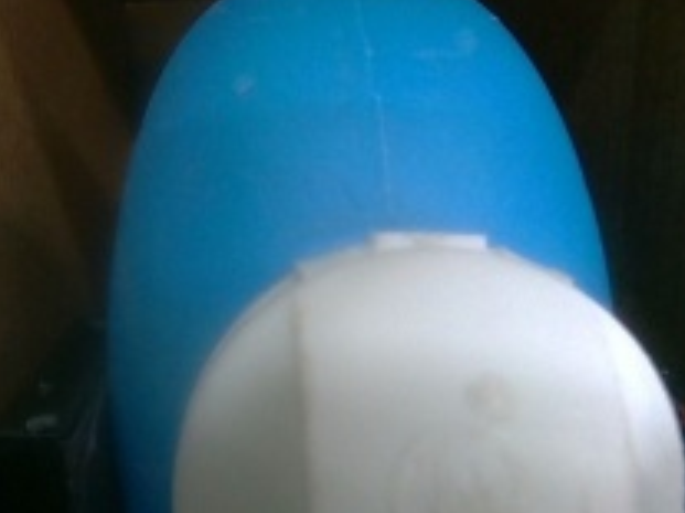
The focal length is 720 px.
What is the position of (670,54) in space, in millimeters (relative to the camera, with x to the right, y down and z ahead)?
(41, -25, 97)

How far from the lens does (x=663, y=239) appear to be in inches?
3.23

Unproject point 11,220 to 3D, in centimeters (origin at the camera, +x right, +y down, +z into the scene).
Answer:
(-4.1, -0.5, 8.6)

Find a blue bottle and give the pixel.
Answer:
[349,160]

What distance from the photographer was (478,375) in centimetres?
5.5

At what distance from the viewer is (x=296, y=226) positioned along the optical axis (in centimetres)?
6.7

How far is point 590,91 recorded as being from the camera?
102 mm

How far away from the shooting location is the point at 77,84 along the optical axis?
142 mm

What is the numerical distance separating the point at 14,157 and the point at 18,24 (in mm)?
22

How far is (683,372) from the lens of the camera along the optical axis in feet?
0.260

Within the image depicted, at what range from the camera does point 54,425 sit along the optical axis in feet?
0.218

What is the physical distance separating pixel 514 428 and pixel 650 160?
0.054 meters

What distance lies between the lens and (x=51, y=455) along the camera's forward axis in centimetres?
6.4

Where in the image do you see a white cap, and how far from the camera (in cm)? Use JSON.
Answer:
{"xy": [431, 471], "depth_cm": 5.2}

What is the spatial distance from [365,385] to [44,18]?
0.106 m
